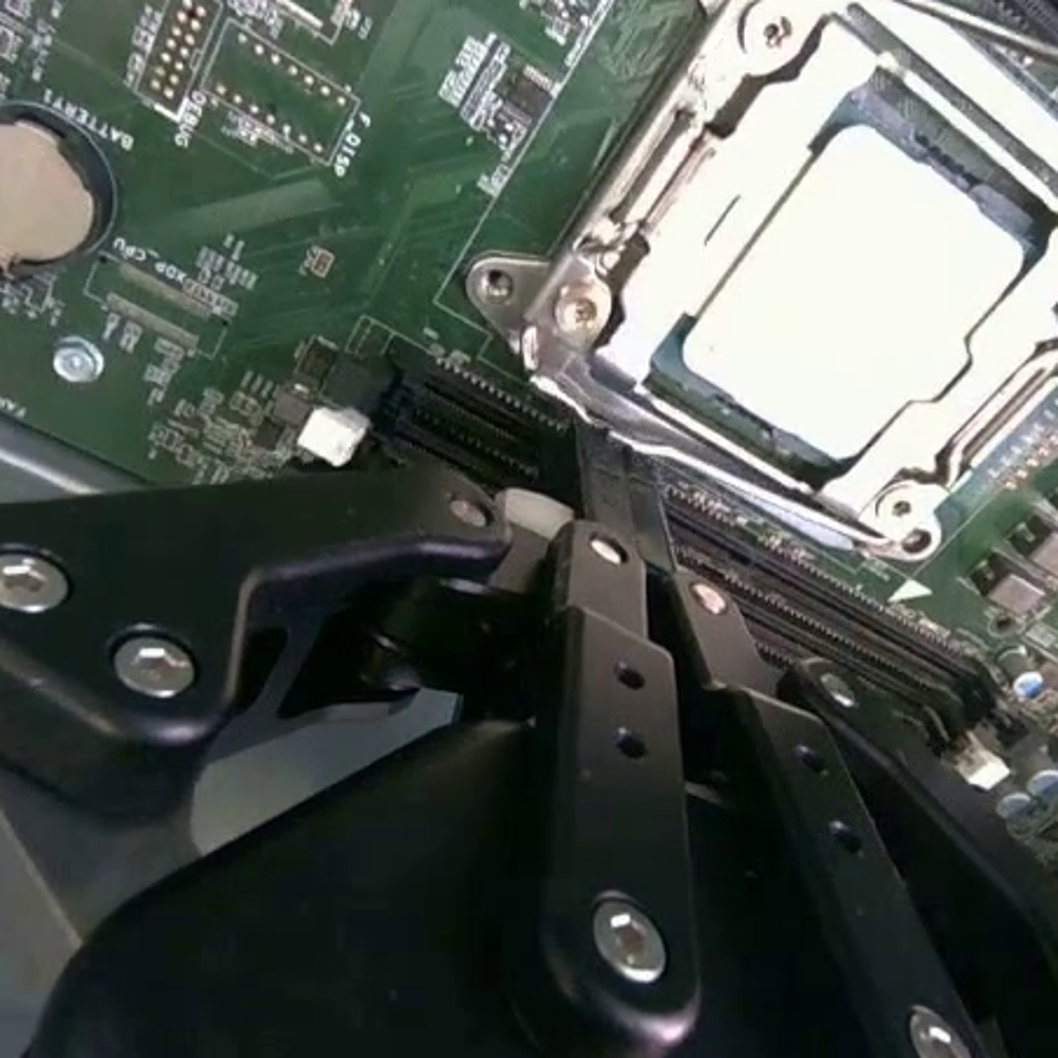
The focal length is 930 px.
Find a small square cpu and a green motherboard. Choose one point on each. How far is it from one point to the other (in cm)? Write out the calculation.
Small square cpu: at (857, 272), depth ≈ 14.1 cm
Green motherboard: at (293, 200), depth ≈ 13.9 cm
Gap across the image ≈ 8.6 cm
Depth gap = 14.1 - 13.9 = 0.2 cm
Distance = √(gap across the image² + depth gap²) = √(8.6² + 0.2²) = 8.6 cm
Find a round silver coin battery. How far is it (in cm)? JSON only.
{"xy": [19, 186], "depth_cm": 13.1}
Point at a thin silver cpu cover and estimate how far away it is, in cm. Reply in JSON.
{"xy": [1007, 389], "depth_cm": 15.6}
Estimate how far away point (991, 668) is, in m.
0.195
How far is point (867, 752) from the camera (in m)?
0.107
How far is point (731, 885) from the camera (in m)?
0.081
